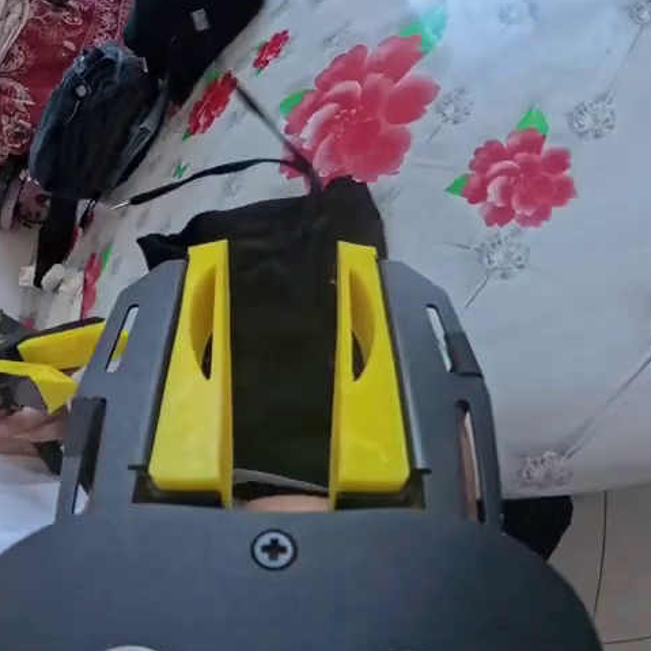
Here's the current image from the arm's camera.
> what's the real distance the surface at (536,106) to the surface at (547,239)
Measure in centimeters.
11.7
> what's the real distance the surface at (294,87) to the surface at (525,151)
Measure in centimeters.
36.1
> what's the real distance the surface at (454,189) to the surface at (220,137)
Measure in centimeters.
45.6
